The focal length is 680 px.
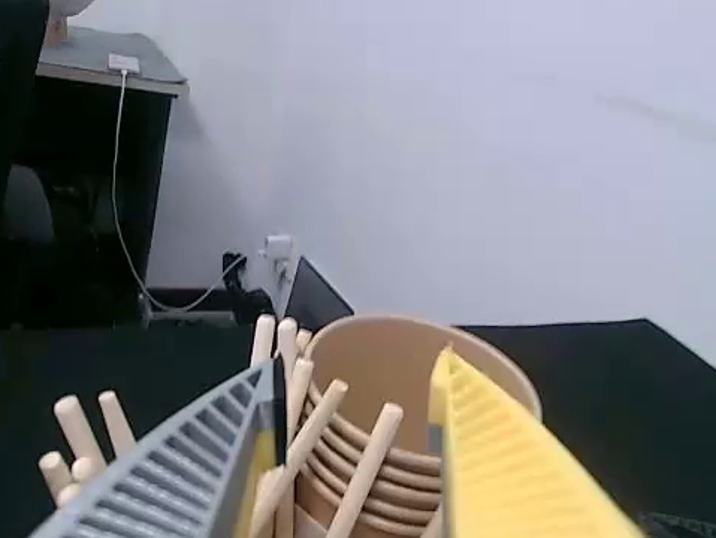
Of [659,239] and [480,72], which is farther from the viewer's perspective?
[480,72]

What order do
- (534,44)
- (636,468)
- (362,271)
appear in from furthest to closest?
1. (362,271)
2. (534,44)
3. (636,468)

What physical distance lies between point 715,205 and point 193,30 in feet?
4.046

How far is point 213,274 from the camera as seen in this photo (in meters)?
1.894

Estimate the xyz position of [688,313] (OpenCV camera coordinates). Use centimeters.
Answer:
(41.0, 5.4, 87.2)

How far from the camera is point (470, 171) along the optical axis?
46.58 inches

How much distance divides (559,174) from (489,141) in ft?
0.519

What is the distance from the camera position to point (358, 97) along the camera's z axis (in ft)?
4.753

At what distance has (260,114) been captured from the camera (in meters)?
1.735

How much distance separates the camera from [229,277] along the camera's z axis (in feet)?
6.234

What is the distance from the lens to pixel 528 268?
108.3 cm

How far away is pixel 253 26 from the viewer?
1.643 m

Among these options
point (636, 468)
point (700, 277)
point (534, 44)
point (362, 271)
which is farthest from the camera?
point (362, 271)

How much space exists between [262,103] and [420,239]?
673 millimetres

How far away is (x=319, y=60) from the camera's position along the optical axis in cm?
157.8

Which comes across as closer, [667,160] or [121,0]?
[667,160]

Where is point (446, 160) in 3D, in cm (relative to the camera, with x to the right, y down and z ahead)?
(15.9, -19.6, 123.0)

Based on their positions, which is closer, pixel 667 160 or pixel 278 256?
pixel 667 160

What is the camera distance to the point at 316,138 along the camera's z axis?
159.3cm

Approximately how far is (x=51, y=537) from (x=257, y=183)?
1.766 meters

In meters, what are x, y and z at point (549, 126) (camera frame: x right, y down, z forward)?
(0.289, -0.216, 1.042)

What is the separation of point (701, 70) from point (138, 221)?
4.022 ft

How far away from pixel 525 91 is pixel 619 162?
0.684ft
